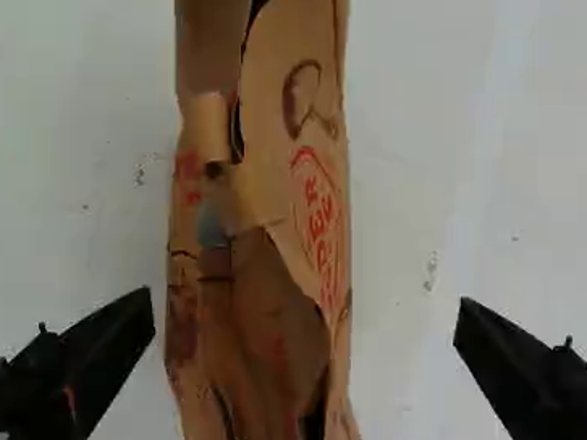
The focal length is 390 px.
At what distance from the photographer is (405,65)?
1.551 ft

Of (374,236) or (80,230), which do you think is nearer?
(80,230)

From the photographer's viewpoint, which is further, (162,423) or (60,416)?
(162,423)

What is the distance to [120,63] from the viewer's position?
1.370ft

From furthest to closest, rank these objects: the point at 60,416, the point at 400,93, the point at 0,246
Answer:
the point at 400,93
the point at 0,246
the point at 60,416

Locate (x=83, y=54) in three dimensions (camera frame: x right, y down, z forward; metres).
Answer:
(-0.222, -0.176, 0.412)

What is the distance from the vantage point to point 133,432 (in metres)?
0.412

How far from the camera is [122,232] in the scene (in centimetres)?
41.5

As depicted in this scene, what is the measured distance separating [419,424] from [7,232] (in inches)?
20.05

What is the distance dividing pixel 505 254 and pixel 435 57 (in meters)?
0.267

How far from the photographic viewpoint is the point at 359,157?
460 mm

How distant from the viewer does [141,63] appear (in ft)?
1.381

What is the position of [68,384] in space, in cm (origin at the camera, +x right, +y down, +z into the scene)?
(-6.9, 5.1, 12.0)

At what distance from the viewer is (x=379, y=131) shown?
1.528ft

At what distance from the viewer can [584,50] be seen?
0.517 m

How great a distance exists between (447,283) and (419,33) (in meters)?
0.315

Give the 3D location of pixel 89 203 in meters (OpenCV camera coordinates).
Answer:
(-0.214, -0.018, 0.410)

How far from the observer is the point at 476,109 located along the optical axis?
487 millimetres

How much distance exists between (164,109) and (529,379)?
1.343 ft

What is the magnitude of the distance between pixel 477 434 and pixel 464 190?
1.016 feet

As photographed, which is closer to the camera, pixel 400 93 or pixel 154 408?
pixel 154 408

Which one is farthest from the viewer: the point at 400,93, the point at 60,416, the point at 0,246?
the point at 400,93

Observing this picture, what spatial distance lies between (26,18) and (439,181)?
1.613 feet
